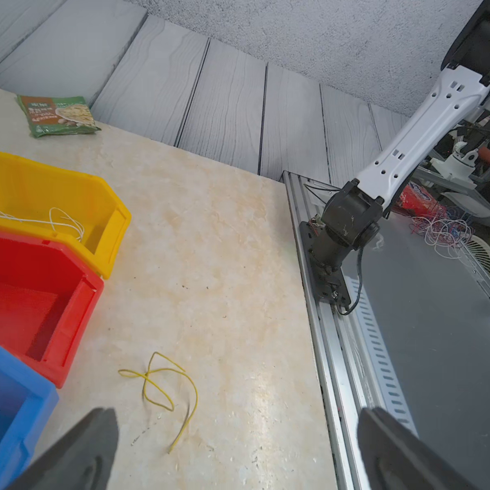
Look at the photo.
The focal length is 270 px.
tool-frame planar TCP move to the yellow bin at (19, 163): left: 27 centimetres / up: 3 centimetres
the yellow bin at (19, 163) along-axis offset from the jaw tips: 30 centimetres
